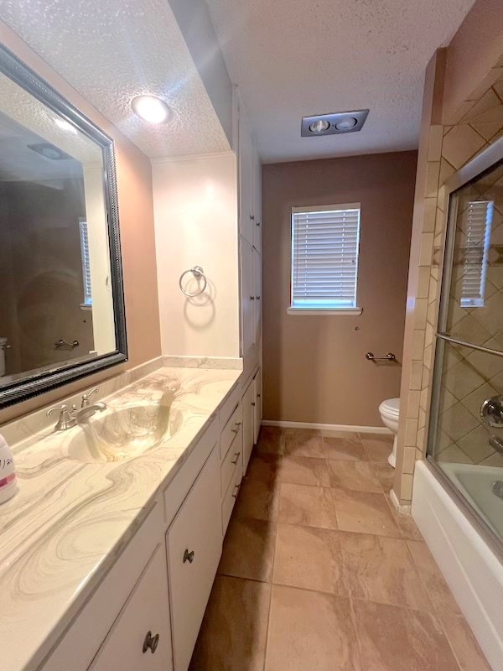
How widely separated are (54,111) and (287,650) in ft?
7.03

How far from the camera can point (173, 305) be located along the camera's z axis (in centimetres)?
173

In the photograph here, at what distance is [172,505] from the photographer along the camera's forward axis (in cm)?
79

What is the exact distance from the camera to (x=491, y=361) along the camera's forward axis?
1481mm

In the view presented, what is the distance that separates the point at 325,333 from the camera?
2484 millimetres

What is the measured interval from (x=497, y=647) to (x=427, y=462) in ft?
2.28

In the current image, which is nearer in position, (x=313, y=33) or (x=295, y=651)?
(x=295, y=651)

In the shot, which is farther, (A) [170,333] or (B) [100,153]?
(A) [170,333]

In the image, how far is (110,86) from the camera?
1047 mm

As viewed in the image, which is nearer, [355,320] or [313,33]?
[313,33]

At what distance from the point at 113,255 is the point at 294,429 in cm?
214

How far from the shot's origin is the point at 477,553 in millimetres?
1059

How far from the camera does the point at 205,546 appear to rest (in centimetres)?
108

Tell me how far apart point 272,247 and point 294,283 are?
14.7 inches

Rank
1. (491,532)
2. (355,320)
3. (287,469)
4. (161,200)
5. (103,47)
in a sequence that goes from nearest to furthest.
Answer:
(103,47) < (491,532) < (161,200) < (287,469) < (355,320)

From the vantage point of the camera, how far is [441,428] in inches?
60.7

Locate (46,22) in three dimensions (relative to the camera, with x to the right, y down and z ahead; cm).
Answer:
(-59, -91, 80)

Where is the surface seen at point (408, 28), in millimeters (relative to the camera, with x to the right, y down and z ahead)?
(672, -1314, 1180)

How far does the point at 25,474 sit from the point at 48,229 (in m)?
0.84

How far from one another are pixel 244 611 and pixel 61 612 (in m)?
1.09

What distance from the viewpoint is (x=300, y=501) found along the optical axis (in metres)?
1.74

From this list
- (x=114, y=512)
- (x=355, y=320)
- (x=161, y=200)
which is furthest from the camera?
(x=355, y=320)

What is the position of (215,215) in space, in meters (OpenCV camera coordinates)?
(-0.21, -0.69, 1.60)
